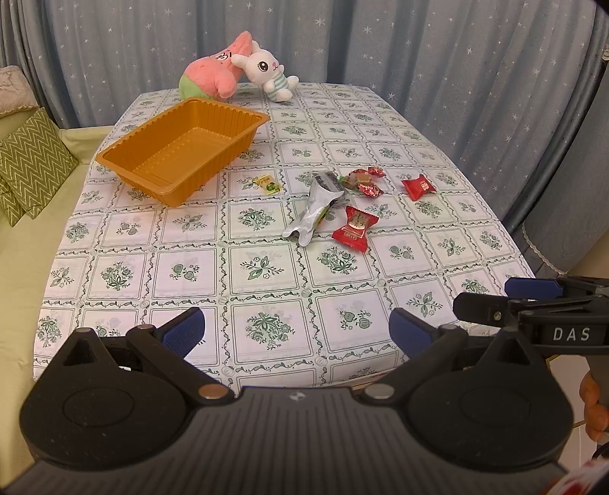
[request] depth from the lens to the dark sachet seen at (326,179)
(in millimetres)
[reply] 461 mm
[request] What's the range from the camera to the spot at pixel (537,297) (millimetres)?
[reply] 175 mm
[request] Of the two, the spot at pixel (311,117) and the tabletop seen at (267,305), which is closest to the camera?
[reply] The tabletop seen at (267,305)
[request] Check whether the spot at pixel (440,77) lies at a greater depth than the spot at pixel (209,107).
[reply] Yes
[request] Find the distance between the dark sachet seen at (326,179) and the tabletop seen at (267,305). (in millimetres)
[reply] 236 mm
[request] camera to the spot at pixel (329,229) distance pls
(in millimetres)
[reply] 418 mm
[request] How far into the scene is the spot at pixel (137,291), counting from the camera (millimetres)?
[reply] 320 mm
